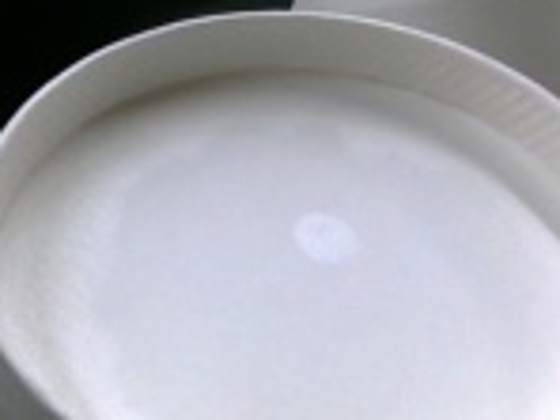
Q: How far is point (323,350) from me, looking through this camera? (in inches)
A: 3.1 in
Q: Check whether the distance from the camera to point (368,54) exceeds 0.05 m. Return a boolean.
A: True
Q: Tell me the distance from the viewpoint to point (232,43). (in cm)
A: 9.7 cm
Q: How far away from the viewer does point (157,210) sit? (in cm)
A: 8.6 cm
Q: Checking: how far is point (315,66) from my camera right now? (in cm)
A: 10.2 cm
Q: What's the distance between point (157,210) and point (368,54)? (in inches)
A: 1.3 in
